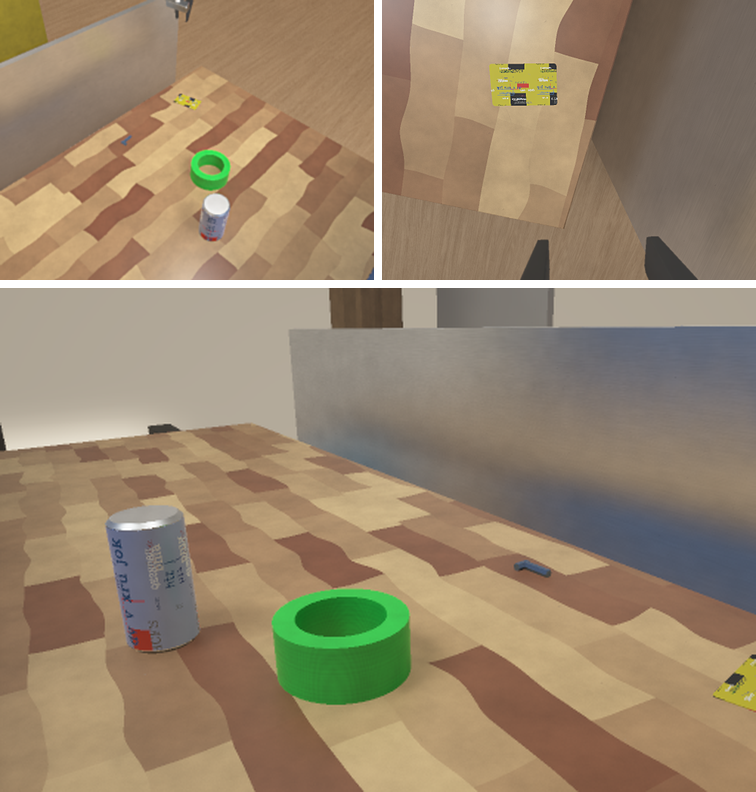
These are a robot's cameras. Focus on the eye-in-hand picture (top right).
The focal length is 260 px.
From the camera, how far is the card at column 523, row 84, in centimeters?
33.5 centimeters from the camera.
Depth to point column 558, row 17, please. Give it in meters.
Somewhere near 0.315 meters.
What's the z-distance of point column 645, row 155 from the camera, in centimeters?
Somewhere near 50.5 centimeters.
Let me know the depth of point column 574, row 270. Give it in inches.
Depth: 50.4 inches.
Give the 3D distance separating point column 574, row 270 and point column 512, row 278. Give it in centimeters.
roughly 31.3 centimeters
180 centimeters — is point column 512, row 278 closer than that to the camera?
yep
